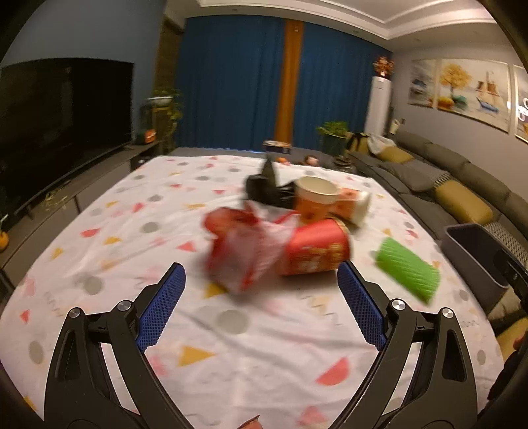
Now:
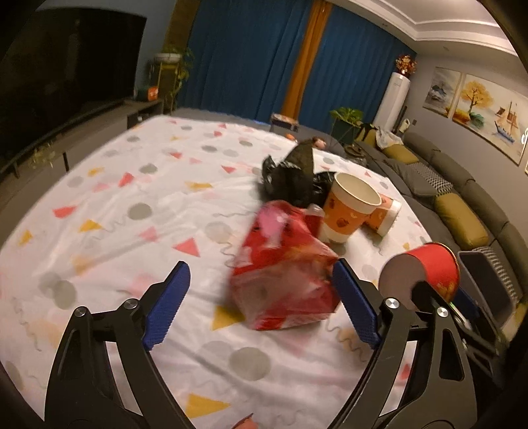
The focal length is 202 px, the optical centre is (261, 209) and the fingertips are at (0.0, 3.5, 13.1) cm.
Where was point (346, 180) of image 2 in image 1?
[308, 180]
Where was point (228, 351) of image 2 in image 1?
[216, 313]
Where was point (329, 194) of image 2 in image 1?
[296, 195]
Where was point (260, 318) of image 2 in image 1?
[241, 289]
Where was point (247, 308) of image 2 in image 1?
[230, 283]
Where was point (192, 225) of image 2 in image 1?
[190, 233]
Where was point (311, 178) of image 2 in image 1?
[275, 184]
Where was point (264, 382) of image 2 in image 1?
[244, 336]
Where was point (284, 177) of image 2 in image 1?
[256, 187]
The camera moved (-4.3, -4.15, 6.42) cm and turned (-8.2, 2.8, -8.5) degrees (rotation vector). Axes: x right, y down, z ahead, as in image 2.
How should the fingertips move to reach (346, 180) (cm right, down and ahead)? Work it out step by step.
Match in image 1: (308, 180)
Lens distortion: too large to triangulate
Depth by eye ≈ 25.9 cm
Right of the camera ≈ 11.7 cm
Down from the camera ≈ -4.1 cm
From the fingertips = (right, down, depth) - fingertips = (11.7, -4.1, 25.9) - (0.0, 3.5, 13.1) = (11.7, -7.6, 12.8) cm
Between the fingers? no
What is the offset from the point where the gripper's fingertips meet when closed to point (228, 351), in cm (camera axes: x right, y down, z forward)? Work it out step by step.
Match in image 1: (216, 313)
Lens distortion: too large to triangulate
Depth by eye ≈ 12.8 cm
Right of the camera ≈ -2.6 cm
Down from the camera ≈ 11.2 cm
From the fingertips = (right, down, depth) - fingertips = (-2.6, 11.2, 12.8) - (0.0, 3.5, 13.1) = (-2.6, 7.7, -0.3) cm
Between the fingers? no
